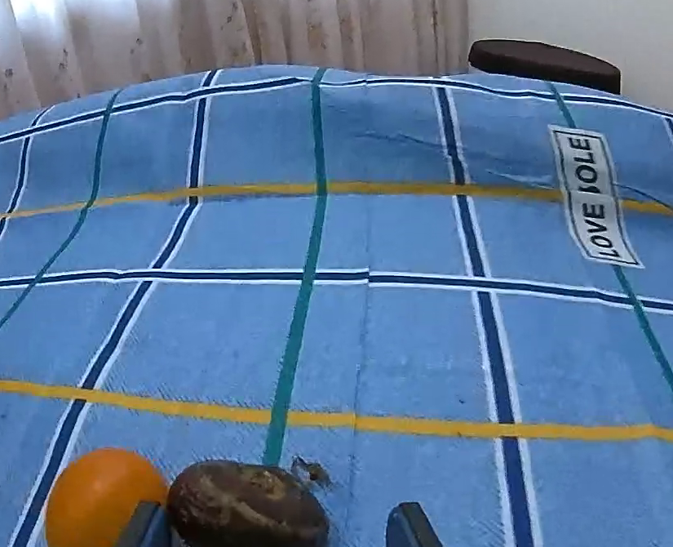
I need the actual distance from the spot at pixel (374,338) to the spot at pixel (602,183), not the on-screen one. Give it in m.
0.176 meters
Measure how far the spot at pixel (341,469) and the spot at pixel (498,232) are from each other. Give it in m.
Roughly 0.156 meters in a straight line.
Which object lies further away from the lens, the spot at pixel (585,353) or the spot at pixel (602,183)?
The spot at pixel (602,183) is farther.
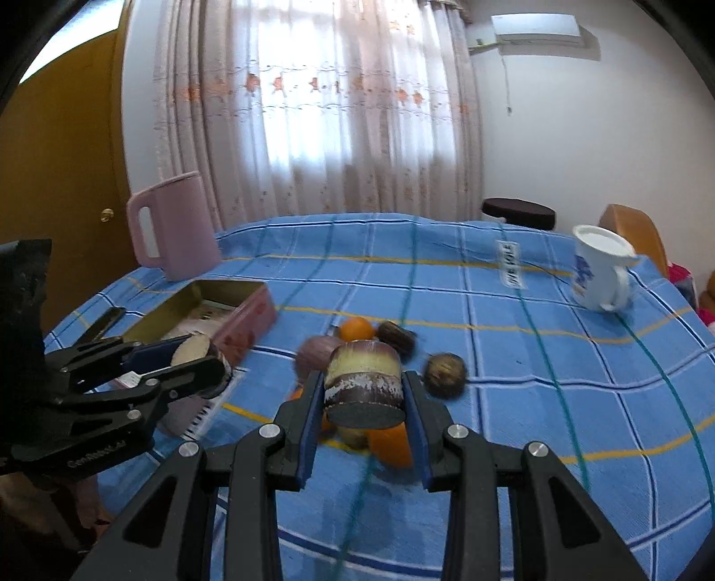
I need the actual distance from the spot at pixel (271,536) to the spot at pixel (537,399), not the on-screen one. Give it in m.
0.215 meters
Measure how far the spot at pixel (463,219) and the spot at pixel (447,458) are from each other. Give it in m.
Roughly 2.386 meters in a straight line.
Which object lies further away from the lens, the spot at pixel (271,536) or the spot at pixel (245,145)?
The spot at pixel (245,145) is farther.
